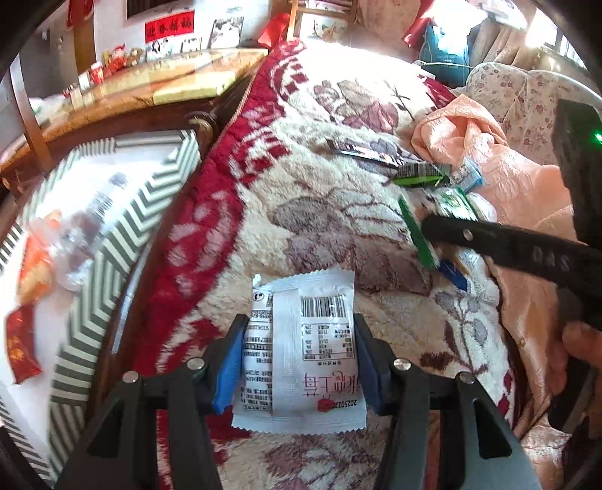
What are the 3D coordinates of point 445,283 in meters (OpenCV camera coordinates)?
(0.131, 0.021, 0.174)

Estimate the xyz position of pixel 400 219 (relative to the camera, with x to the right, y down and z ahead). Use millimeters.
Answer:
(103, -40, 214)

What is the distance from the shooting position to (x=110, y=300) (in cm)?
11.5

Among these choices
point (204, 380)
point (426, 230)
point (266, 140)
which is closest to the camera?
point (204, 380)

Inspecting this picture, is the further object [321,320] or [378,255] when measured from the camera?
[378,255]

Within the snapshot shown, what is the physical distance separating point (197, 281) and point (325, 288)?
3.82 inches

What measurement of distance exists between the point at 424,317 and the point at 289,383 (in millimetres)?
126

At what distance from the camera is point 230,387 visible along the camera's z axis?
0.077 metres

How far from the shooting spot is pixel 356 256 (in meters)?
0.167

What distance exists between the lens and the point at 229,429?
106 millimetres

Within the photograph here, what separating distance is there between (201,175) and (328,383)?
241mm

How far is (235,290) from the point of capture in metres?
0.155

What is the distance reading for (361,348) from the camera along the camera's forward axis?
92 millimetres

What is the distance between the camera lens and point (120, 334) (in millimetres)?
121

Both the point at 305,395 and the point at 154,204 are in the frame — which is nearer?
the point at 305,395

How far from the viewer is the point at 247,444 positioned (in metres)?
0.102

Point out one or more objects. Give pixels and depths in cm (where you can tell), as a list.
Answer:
- fluffy floral blanket [330,124]
- white snack packet [301,351]: 9.6 cm

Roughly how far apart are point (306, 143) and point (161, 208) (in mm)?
193
